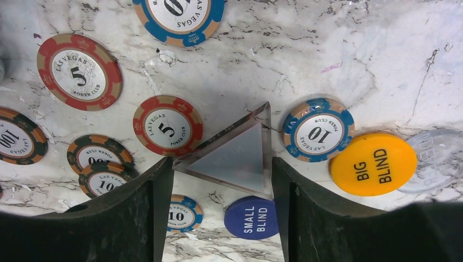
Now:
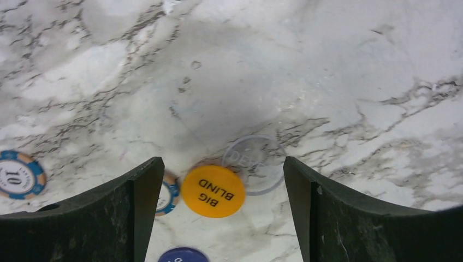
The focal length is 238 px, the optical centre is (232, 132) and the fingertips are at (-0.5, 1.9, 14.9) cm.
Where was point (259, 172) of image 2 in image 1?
[422, 172]
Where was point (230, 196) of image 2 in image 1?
[386, 180]
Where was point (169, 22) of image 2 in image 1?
out of view
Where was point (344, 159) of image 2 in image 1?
out of view
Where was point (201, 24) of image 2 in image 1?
out of view
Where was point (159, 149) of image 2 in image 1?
[370, 88]
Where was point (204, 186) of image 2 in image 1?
[376, 157]
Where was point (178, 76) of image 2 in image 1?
out of view
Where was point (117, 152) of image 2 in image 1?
[329, 60]
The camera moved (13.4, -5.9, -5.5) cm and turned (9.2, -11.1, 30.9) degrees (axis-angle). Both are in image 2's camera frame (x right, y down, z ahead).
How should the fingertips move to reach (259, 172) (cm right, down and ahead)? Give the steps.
Match in image 1: (422, 172)
Lens distortion: small
Without the rotation = (422, 172) rotated by (-9.2, 11.1, -30.9) degrees = (515, 81)
Disparity in x = 515 - 259 = 256 px
Pixels from centre = 515 - 232 = 283 px
Depth = (focal length * move right - pixels from centre * move ahead) / disparity = (238 * 13.4 - 283 * (-5.5)) / 256 = (3189.2 - (-1556.5)) / 256 = 4745.7 / 256 = 18.5 cm
Right of the camera = (x - centre x) * depth / focal length = (259 - 232) * 18.5 / 238 = 2.1 cm
Down from the camera = (y - centre y) * depth / focal length = (172 - 132) * 18.5 / 238 = 3.1 cm
Offset = (right, down, depth) - fingertips = (2.1, 3.1, 18.5) - (-0.5, 1.9, 14.9) = (2.6, 1.2, 3.6) cm
Would the fingertips close on that exact spot? no
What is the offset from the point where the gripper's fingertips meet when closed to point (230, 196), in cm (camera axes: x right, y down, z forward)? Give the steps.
Match in image 1: (386, 180)
Lens distortion: small
Without the rotation = (386, 180) rotated by (-9.2, 11.1, -30.9) degrees = (479, 113)
Disparity in x = 479 - 230 = 249 px
Pixels from centre = 479 - 232 = 247 px
Depth = (focal length * move right - pixels from centre * move ahead) / disparity = (238 * 13.4 - 247 * (-5.5)) / 249 = (3189.2 - (-1358.5)) / 249 = 4547.7 / 249 = 18.3 cm
Right of the camera = (x - centre x) * depth / focal length = (230 - 232) * 18.3 / 238 = -0.2 cm
Down from the camera = (y - centre y) * depth / focal length = (196 - 132) * 18.3 / 238 = 4.9 cm
Offset = (right, down, depth) - fingertips = (-0.2, 4.9, 18.3) - (-0.5, 1.9, 14.9) = (0.3, 3.0, 3.4) cm
Would the fingertips close on that exact spot? no
